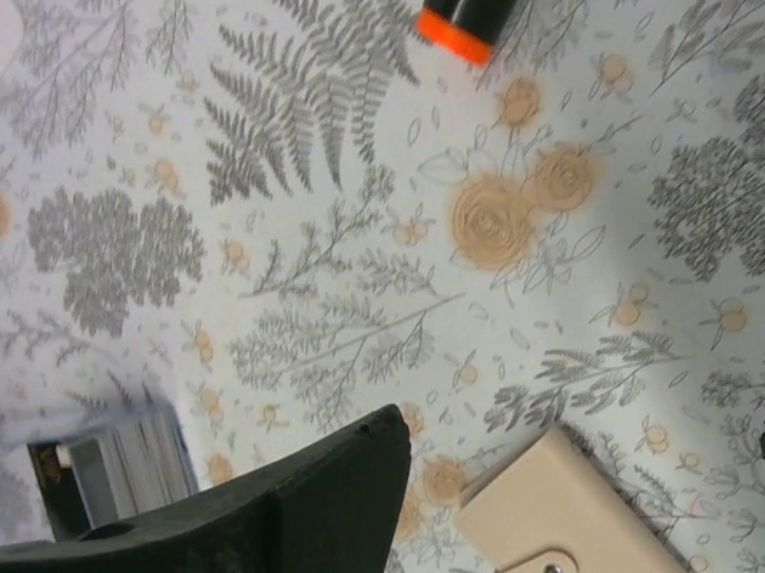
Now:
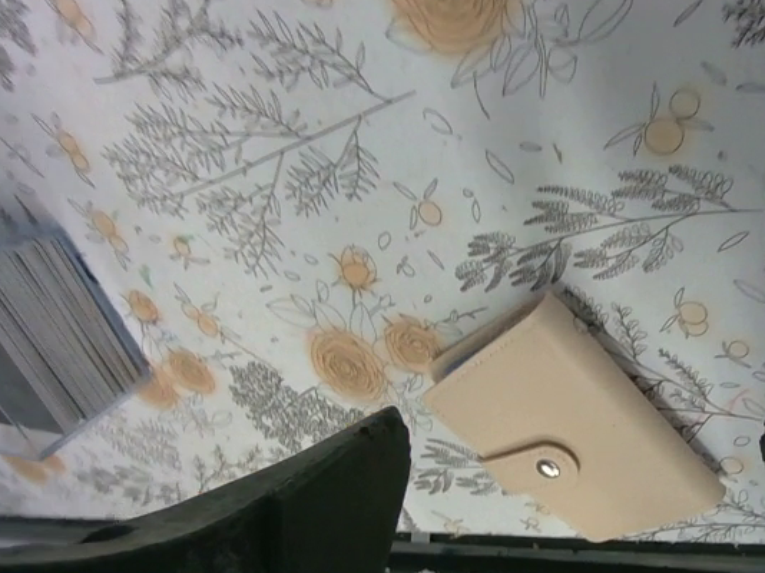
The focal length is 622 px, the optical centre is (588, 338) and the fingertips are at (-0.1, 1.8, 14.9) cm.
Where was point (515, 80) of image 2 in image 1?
[531, 283]
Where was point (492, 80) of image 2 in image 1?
[516, 284]
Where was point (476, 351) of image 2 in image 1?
[497, 475]
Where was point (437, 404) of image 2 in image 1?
[464, 523]
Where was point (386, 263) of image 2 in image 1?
[432, 415]
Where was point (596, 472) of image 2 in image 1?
[592, 572]
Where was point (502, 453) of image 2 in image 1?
[515, 564]
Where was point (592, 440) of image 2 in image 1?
[588, 544]
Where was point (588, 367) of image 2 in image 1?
[583, 480]
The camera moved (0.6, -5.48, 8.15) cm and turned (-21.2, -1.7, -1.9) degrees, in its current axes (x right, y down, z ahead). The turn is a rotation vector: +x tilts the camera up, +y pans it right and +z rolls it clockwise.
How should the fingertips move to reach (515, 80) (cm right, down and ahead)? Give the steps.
Match in image 1: (531, 283)
Lens distortion: small
With the camera's turn undone = (531, 283) rotated by (21.2, 1.7, 1.9) degrees = (551, 30)
Shift in y = 30 - 80 = -50 px
Pixels from centre = 30 - 338 = -308 px
Depth = (focal length · move down - pixels from centre · move ahead) / shift = (622 · (-5.48) - (-308) · 8.15) / (-50) = (-3408.56 - (-2510.2)) / (-50) = -898.36 / (-50) = 18.0 cm
Right of the camera = (x - centre x) · depth / focal length = (515 - 588) · 18.0 / 622 = -2.1 cm
Down from the camera = (y - centre y) · depth / focal length = (80 - 338) · 18.0 / 622 = -7.5 cm
From the fingertips = (right, down, depth) - fingertips = (-2.1, -7.5, 18.0) - (-0.1, 1.8, 14.9) = (-2.0, -9.3, 3.1) cm
Between the fingers? no
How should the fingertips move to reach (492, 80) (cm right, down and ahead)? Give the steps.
Match in image 1: (516, 284)
Lens distortion: small
With the camera's turn undone = (516, 284) rotated by (21.2, 1.7, 1.9) degrees = (534, 31)
Shift in y = 31 - 80 = -49 px
Pixels from centre = 31 - 338 = -307 px
Depth = (focal length · move down - pixels from centre · move ahead) / shift = (622 · (-5.48) - (-307) · 8.15) / (-49) = (-3408.56 - (-2502.05)) / (-49) = -906.51 / (-49) = 18.5 cm
Right of the camera = (x - centre x) · depth / focal length = (492 - 588) · 18.5 / 622 = -2.9 cm
Down from the camera = (y - centre y) · depth / focal length = (80 - 338) · 18.5 / 622 = -7.7 cm
From the fingertips = (right, down, depth) - fingertips = (-2.9, -7.7, 18.5) - (-0.1, 1.8, 14.9) = (-2.8, -9.5, 3.6) cm
Between the fingers? no
